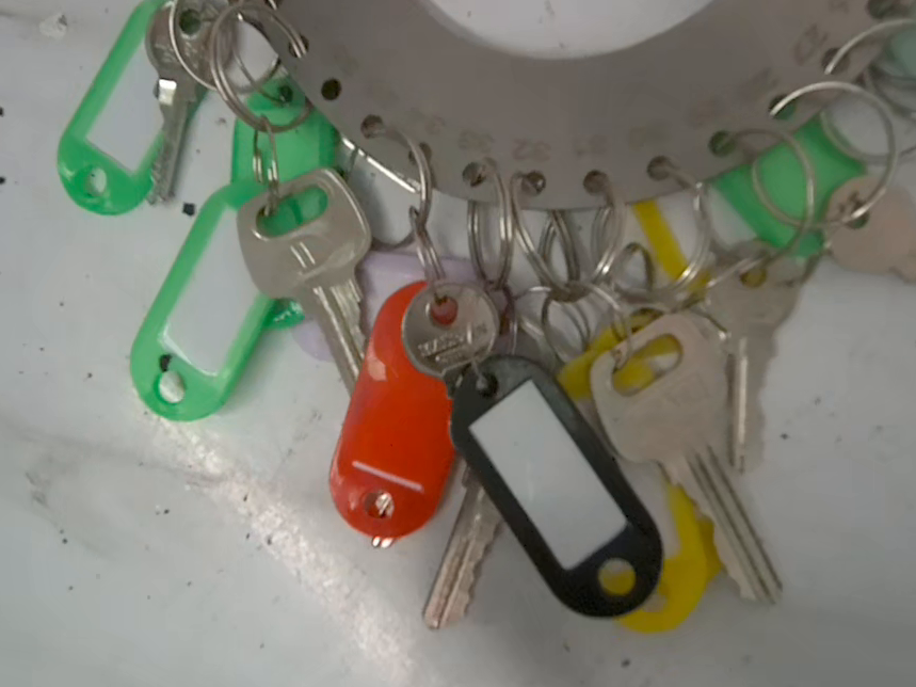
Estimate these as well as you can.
Input: If the image were mirrored left-to-right, which side would the red tag at [394, 454] be on relative to the black tag at [535, 454], left or right?
a) left
b) right
Output: b)
Input: If someone looks at a mirrored copy of this photo, which side, right or left, should they search for the silver key at [663, 424]?
a) left
b) right
Output: a)
Input: If the arm picks up objects in order from the right of the image to the left, which does it grab first, the red tag at [394, 454] or the black tag at [535, 454]?
a) the red tag
b) the black tag
Output: b)
